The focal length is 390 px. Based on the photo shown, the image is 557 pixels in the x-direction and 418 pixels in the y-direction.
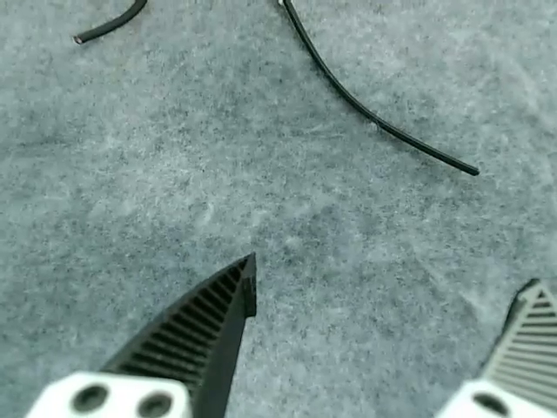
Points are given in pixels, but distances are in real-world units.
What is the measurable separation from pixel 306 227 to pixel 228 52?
9.9cm

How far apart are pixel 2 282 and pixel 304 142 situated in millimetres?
156

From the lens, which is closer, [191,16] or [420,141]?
[420,141]

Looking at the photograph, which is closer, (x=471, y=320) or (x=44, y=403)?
(x=44, y=403)

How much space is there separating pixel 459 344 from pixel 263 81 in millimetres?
148

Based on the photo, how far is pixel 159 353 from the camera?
8.7 centimetres

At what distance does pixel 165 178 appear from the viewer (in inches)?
7.40

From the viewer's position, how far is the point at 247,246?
17.7 cm

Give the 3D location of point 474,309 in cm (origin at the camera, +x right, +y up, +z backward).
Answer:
(8.2, -4.1, -16.4)

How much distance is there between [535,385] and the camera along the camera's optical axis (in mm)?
78

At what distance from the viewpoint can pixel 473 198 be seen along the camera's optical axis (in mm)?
174

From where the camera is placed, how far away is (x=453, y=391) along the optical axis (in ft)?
0.52

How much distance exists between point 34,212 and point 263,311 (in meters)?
0.12

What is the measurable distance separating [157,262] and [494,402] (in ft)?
0.47

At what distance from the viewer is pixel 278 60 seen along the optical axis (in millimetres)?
198

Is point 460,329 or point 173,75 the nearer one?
point 460,329

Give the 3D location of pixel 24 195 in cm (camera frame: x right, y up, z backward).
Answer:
(-12.4, 0.7, -19.2)

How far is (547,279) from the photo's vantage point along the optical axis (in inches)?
6.49

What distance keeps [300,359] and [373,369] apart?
30 millimetres

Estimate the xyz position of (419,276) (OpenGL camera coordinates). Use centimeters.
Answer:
(6.1, -2.9, -16.9)

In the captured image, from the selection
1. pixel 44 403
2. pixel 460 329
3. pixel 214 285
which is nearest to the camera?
pixel 44 403

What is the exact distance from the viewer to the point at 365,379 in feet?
0.53

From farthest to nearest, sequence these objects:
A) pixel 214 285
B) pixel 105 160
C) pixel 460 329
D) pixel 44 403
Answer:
pixel 105 160 > pixel 460 329 > pixel 214 285 > pixel 44 403
